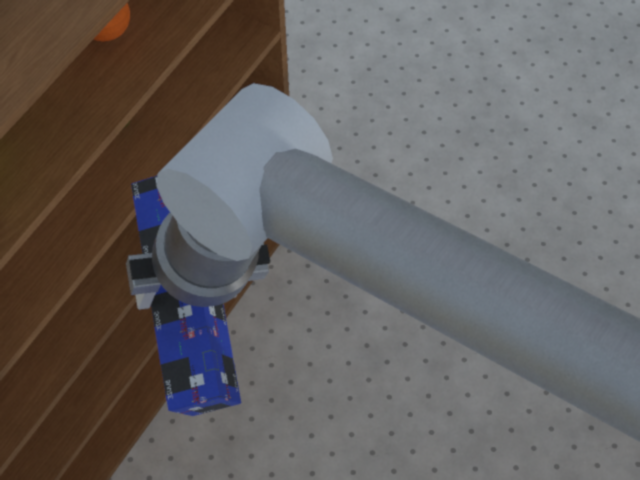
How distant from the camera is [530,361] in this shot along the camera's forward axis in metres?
0.599

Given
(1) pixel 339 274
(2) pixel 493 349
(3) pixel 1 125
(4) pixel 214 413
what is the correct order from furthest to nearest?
(4) pixel 214 413, (3) pixel 1 125, (1) pixel 339 274, (2) pixel 493 349

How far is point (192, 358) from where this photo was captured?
881mm

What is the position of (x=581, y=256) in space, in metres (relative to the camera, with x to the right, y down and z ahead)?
(0.422, 0.027, 1.915)

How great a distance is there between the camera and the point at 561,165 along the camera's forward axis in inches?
79.34

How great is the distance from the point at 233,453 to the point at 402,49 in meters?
0.833

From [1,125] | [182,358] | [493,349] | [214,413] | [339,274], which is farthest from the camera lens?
[214,413]

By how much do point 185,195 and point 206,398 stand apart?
0.237 meters

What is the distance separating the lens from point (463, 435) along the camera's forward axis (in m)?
1.748

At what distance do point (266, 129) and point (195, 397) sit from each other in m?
0.274

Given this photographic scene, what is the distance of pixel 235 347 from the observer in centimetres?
183.3

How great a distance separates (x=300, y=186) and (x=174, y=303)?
0.270 meters

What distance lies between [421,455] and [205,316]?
91.5 centimetres

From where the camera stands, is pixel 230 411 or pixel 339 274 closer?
pixel 339 274

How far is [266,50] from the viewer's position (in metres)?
1.549

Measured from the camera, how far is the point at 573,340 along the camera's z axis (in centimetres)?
58.7

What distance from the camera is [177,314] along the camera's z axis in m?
0.893

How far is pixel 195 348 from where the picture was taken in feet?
2.894

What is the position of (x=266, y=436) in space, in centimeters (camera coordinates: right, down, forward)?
(-7.9, 29.0, 175.2)

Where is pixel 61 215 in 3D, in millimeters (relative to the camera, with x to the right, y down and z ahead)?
(-306, -29, 1405)

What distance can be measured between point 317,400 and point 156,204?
91.2 cm

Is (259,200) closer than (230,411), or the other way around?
(259,200)
